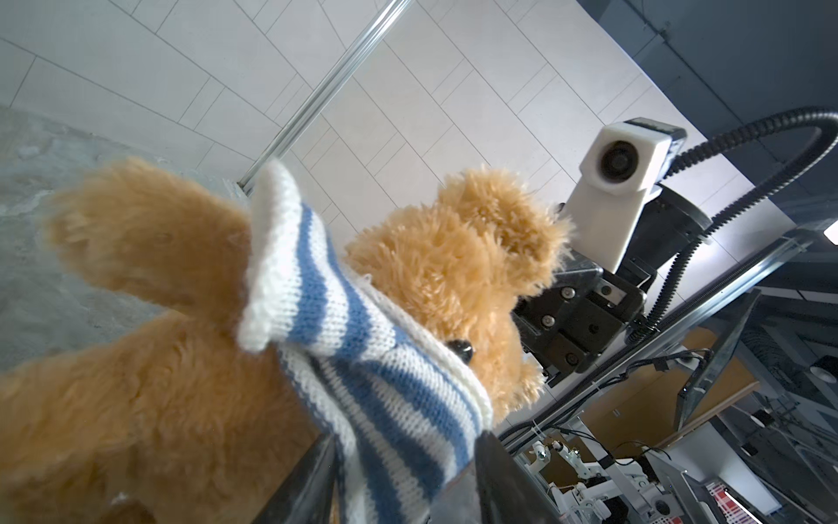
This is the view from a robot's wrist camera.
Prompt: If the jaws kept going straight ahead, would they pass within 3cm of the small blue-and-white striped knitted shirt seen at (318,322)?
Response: nope

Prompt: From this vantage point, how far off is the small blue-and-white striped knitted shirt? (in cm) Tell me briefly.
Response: The depth is 8cm.

